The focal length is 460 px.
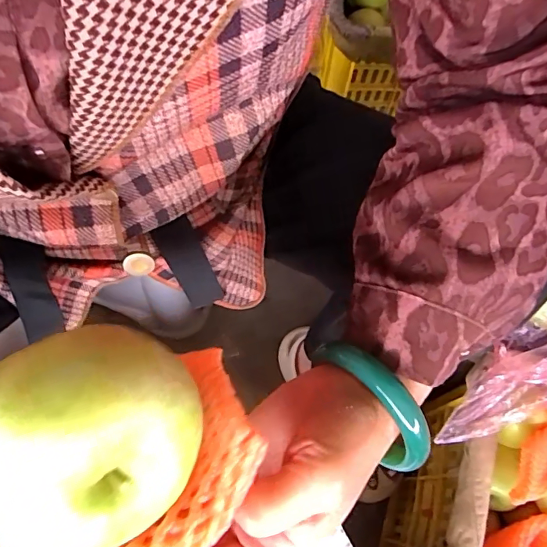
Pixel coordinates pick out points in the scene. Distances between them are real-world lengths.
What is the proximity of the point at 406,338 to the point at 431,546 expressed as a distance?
37.8 centimetres

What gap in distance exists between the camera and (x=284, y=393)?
0.24 metres

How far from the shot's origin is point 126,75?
181 millimetres

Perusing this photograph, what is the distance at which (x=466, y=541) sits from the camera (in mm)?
388

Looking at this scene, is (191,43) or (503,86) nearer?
(191,43)

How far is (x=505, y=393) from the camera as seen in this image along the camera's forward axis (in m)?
0.43

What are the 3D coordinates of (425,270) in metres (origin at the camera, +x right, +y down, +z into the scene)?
(0.075, -0.001, 0.230)

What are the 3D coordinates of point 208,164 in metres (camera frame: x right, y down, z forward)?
(-0.040, -0.067, 0.297)

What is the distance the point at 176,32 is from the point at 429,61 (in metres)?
0.15

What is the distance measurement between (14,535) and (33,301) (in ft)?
0.91

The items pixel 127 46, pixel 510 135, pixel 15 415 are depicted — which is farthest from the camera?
pixel 510 135

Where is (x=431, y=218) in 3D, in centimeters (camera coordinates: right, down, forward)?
(8.0, -2.7, 23.5)

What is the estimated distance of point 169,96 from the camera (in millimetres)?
203

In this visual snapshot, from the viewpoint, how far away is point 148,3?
0.16m

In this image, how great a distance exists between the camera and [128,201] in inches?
11.27

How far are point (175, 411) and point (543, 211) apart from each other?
191mm

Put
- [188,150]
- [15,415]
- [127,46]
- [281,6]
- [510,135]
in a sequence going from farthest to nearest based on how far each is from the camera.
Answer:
[188,150], [510,135], [281,6], [127,46], [15,415]

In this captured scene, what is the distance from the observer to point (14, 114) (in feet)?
0.59

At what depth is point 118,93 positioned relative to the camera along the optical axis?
18.7 centimetres

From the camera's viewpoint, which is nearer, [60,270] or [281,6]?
[281,6]

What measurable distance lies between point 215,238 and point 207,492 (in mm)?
261

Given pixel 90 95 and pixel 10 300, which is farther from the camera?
pixel 10 300
